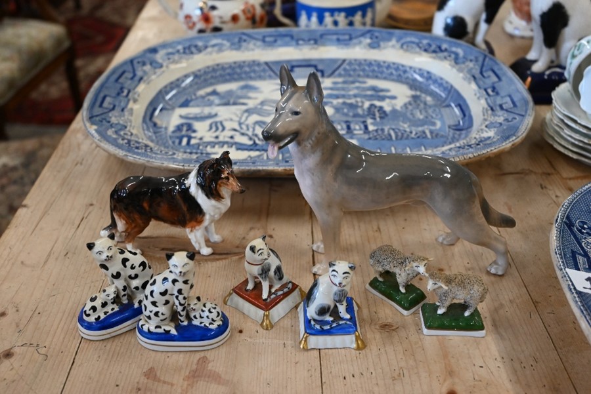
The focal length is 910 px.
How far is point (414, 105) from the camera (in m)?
0.999
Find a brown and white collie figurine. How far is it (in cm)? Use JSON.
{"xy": [175, 202], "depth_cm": 75.0}
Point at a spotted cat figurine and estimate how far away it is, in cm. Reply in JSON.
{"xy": [169, 294], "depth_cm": 66.8}
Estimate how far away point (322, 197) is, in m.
0.717
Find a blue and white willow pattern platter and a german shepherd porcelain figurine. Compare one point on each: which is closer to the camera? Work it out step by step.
Blue and white willow pattern platter: pixel (355, 87), depth ≈ 104.2 cm
German shepherd porcelain figurine: pixel (374, 177), depth ≈ 70.7 cm
Comparison: 70.7 < 104.2
Closer: german shepherd porcelain figurine
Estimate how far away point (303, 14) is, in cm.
114.0
